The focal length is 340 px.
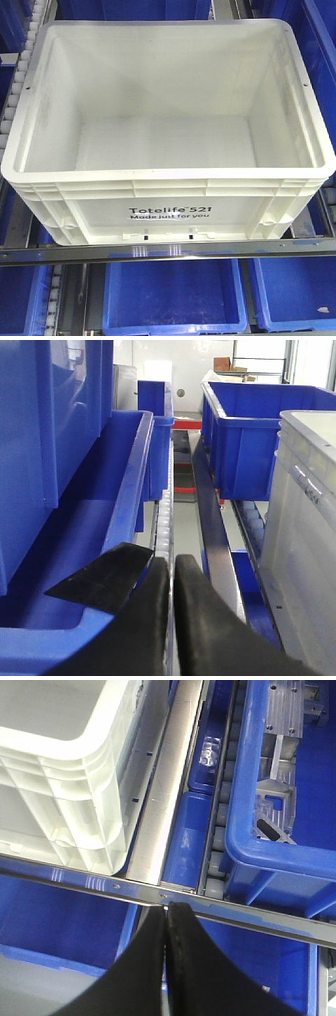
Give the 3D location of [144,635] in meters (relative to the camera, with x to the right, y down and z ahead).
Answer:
(-0.005, 0.026, 0.072)

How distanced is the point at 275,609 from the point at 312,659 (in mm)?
83

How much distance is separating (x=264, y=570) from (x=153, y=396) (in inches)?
28.27

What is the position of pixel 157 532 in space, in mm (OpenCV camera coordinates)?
(-17, 41, 587)

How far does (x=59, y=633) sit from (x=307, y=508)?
0.845 ft

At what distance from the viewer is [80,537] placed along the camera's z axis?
1.737 feet

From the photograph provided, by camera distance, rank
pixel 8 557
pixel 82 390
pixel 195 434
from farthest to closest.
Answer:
pixel 195 434, pixel 82 390, pixel 8 557

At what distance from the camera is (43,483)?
0.889ft

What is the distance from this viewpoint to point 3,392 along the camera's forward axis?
0.193 m

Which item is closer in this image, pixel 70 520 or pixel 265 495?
pixel 70 520

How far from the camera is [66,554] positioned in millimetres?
491

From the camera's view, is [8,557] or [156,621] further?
[8,557]

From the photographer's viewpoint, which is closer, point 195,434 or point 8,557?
point 8,557

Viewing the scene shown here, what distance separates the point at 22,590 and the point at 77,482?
0.244 metres

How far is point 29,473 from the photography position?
0.798 ft

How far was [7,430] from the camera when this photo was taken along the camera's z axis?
203 mm

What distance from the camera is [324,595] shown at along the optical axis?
0.305 meters

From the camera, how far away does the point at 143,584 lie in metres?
0.097

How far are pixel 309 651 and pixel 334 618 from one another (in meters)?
0.078

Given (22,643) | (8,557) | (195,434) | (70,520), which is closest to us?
(22,643)

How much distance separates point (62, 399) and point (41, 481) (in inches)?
3.25

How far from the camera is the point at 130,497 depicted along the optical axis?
0.990ft

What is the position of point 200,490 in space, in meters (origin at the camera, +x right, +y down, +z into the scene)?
(0.062, -0.033, 0.666)
